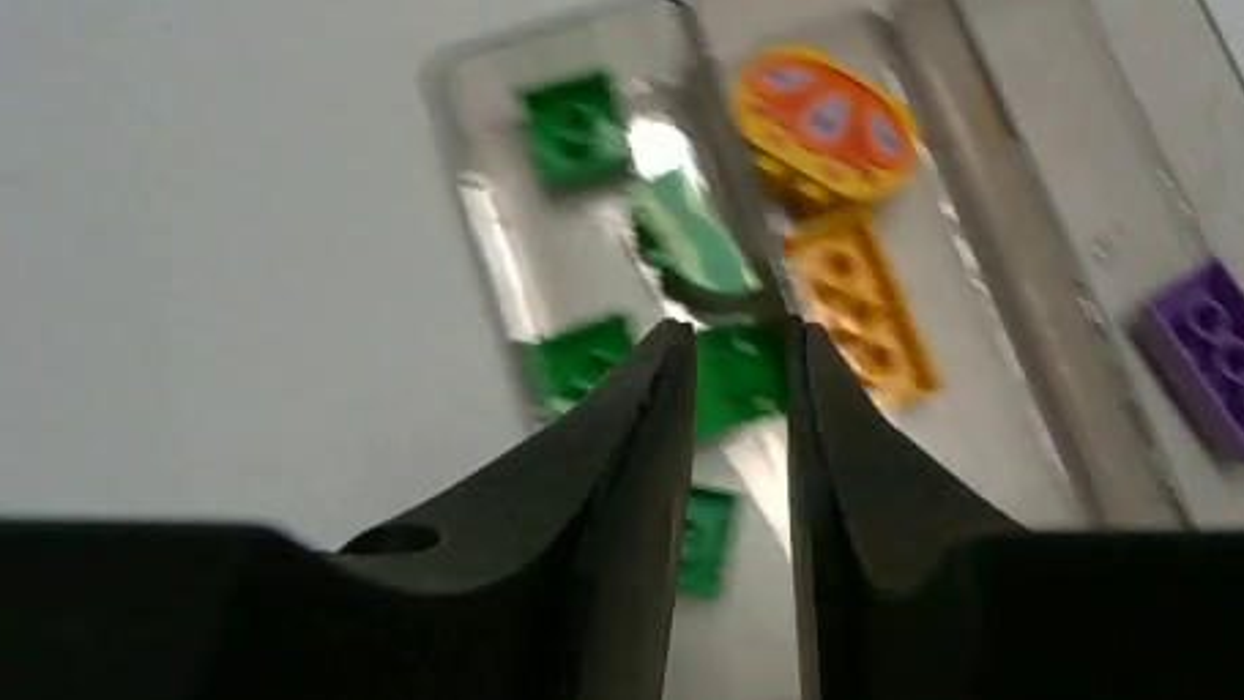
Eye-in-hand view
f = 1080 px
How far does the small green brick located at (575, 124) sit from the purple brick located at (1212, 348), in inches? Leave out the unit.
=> 8.8
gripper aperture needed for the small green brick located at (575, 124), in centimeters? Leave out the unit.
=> 3.1
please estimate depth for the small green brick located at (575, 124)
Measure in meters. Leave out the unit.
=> 0.353
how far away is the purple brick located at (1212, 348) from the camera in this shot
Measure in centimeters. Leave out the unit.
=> 35.2
